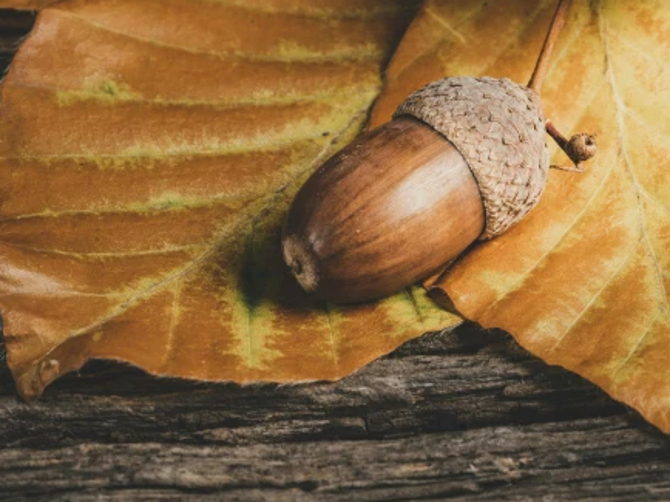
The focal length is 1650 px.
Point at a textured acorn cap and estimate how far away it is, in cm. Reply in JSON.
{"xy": [490, 141], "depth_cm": 18.0}
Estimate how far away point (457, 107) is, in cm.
18.3
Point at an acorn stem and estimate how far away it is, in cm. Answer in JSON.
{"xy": [559, 17], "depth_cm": 19.5}
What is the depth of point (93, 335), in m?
0.174
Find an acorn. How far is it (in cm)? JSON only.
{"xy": [429, 178], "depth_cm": 17.8}
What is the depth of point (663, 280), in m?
0.182
